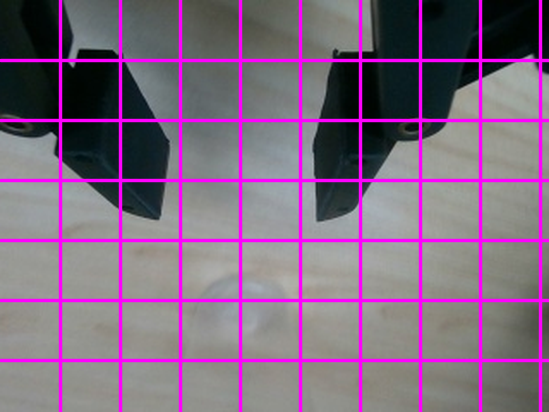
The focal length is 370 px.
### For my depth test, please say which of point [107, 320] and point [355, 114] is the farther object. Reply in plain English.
Looks like point [107, 320].

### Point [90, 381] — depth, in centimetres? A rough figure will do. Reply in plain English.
I'd say 22 centimetres.

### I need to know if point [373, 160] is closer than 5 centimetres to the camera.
no

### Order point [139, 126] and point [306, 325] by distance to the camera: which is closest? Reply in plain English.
The closer one is point [139, 126].

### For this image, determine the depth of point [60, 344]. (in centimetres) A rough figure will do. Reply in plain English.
The depth is 21 centimetres.

